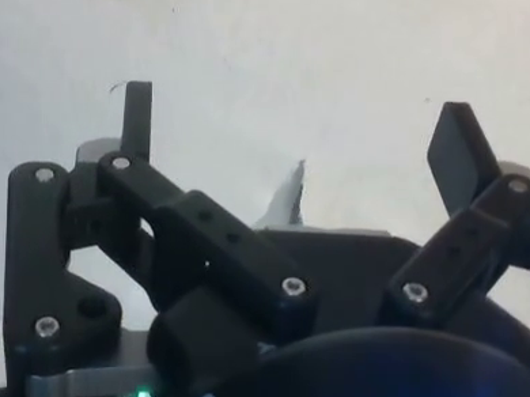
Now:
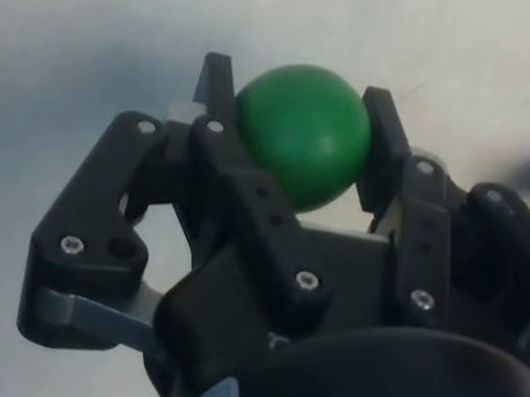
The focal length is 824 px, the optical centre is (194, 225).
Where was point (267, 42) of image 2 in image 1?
out of view
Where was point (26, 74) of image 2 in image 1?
out of view
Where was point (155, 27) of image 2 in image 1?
out of view
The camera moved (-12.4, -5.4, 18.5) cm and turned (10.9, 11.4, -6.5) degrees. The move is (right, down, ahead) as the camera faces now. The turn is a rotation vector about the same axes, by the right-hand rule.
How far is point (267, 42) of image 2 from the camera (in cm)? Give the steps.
Match in image 1: out of view, so can't triangulate
Depth by eye ≈ 30.8 cm
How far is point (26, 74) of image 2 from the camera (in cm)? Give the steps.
Match in image 1: out of view, so can't triangulate
Depth by eye ≈ 30.5 cm
